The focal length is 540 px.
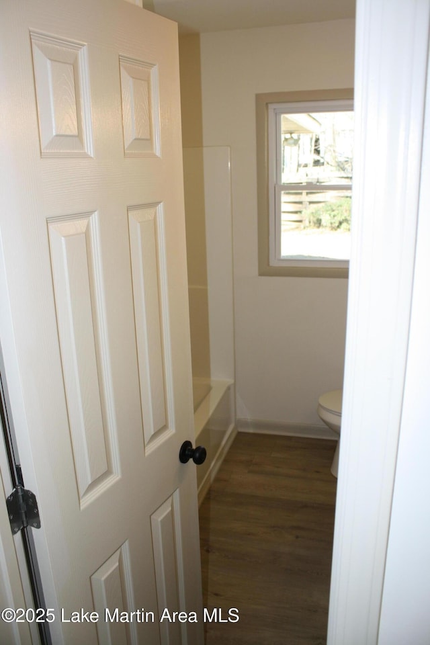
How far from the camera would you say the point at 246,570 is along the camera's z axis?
8.31 ft

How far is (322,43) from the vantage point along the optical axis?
307 cm

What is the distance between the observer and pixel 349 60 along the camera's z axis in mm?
3057

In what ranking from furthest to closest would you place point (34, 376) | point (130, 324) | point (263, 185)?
1. point (263, 185)
2. point (130, 324)
3. point (34, 376)

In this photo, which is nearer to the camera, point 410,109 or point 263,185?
point 410,109

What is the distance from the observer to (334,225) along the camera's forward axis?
3451mm

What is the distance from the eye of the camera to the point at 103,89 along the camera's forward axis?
122cm

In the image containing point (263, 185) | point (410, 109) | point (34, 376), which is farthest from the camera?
point (263, 185)

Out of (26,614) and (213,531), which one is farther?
(213,531)

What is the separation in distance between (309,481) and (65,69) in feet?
8.96

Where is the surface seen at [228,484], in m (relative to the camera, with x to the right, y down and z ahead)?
(0.08, 0.97, 3.22)

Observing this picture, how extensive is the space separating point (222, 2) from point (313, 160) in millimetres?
1122

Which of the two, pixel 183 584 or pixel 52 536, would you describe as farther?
pixel 183 584

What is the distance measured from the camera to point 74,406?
121 cm

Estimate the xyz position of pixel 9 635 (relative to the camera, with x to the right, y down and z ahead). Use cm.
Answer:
(-44, 67, 115)

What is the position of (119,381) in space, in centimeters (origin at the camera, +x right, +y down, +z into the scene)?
(-24, 15, 137)

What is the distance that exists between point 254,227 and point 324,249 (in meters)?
0.48

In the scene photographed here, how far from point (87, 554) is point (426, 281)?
1.01 m

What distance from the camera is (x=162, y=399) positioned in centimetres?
160

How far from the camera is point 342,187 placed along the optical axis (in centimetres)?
336

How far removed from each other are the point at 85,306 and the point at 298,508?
2.19 metres

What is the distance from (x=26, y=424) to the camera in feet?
3.53

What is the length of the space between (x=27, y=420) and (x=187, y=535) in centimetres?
94
